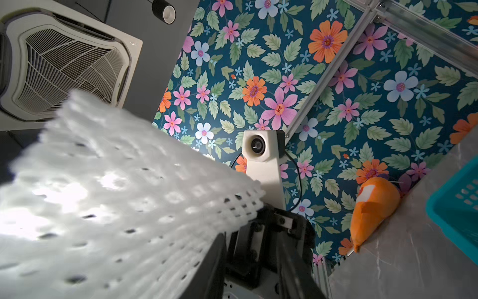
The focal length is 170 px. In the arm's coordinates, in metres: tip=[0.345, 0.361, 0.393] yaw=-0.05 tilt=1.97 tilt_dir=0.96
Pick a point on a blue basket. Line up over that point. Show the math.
Blue basket: at (444, 208)
Going straight down, the gripper lands: below the image
Error right in the image: about 0.210 m
Error up in the image: about 0.210 m
Image right, in the arm's axes = (cos(yaw), sin(yaw)) = (cos(-0.05), sin(-0.05)) = (0.999, -0.050)
Image up, in the arm's axes = (-sin(yaw), cos(yaw)) = (0.050, 0.999)
Move = error right * image right + error up * image up = 0.210 * (0.999, -0.050) + 0.210 * (0.050, 0.999) = (0.220, 0.199) m
New position = tip + move = (0.345, 0.361) + (0.220, 0.199) = (0.565, 0.560) m
Distance to move = sqrt(0.220^2 + 0.199^2) = 0.297 m
Lined up before moving (within 0.02 m)? 0.297 >= 0.02, so no
